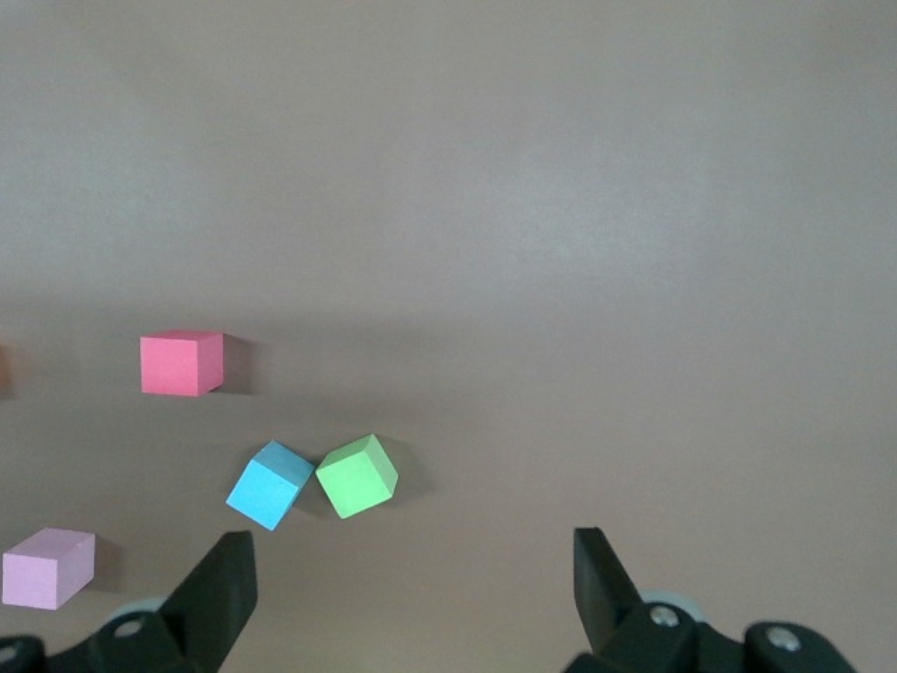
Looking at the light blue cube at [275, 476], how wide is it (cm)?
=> 6.2 cm.
